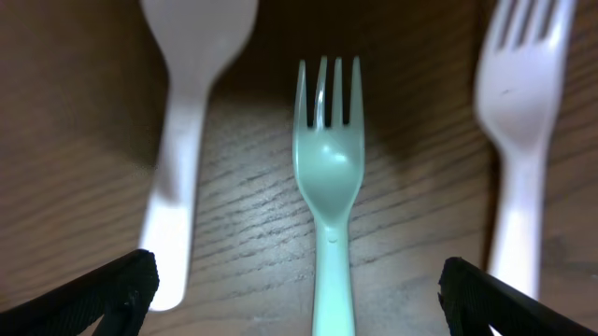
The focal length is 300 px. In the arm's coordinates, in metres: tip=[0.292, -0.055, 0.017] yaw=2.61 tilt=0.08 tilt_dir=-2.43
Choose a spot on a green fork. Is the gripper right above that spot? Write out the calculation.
Green fork: pixel (329, 147)
Going straight down, the gripper lands at: (294, 224)
Offset right in the picture ≈ 0.012 m
Offset up in the picture ≈ 0.035 m
Picture right, in the arm's axes = (cos(yaw), sin(yaw)) = (cos(2.61), sin(2.61)) = (-0.862, 0.507)
Picture up, in the arm's axes = (-sin(yaw), cos(yaw)) = (-0.507, -0.862)
Move = offset right × picture right + offset up × picture up = 0.012 × (-0.862, 0.507) + 0.035 × (-0.507, -0.862) = (-0.028, -0.024) m
New position = tip + move = (0.292, -0.055) + (-0.028, -0.024) = (0.264, -0.079) m
Length of the move = √((-0.028)² + (-0.024)²) = 0.037 m
Lined up (within 0.02 m)? 0.037 ≥ 0.02, so no
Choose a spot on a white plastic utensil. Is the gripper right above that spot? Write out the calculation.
White plastic utensil: pixel (200, 27)
Going straight down, the gripper lands at: (294, 224)
Offset right in the picture ≈ -0.031 m
Offset up in the picture ≈ 0.074 m
Picture right, in the arm's axes = (cos(yaw), sin(yaw)) = (cos(2.61), sin(2.61)) = (-0.862, 0.507)
Picture up, in the arm's axes = (-sin(yaw), cos(yaw)) = (-0.507, -0.862)
Move = offset right × picture right + offset up × picture up = -0.031 × (-0.862, 0.507) + 0.074 × (-0.507, -0.862) = (-0.011, -0.080) m
New position = tip + move = (0.292, -0.055) + (-0.011, -0.080) = (0.281, -0.135) m
Length of the move = √((-0.011)² + (-0.080)²) = 0.081 m
Lined up (within 0.02 m)? 0.081 ≥ 0.02, so no
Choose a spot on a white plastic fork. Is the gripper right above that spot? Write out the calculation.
White plastic fork: pixel (524, 51)
Going straight down, the gripper lands at: (294, 224)
Offset right in the picture ≈ 0.073 m
Offset up in the picture ≈ 0.069 m
Picture right, in the arm's axes = (cos(yaw), sin(yaw)) = (cos(2.61), sin(2.61)) = (-0.862, 0.507)
Picture up, in the arm's axes = (-sin(yaw), cos(yaw)) = (-0.507, -0.862)
Move = offset right × picture right + offset up × picture up = 0.073 × (-0.862, 0.507) + 0.069 × (-0.507, -0.862) = (-0.098, -0.022) m
New position = tip + move = (0.292, -0.055) + (-0.098, -0.022) = (0.194, -0.077) m
Length of the move = √((-0.098)² + (-0.022)²) = 0.100 m
Lined up (within 0.02 m)? 0.100 ≥ 0.02, so no
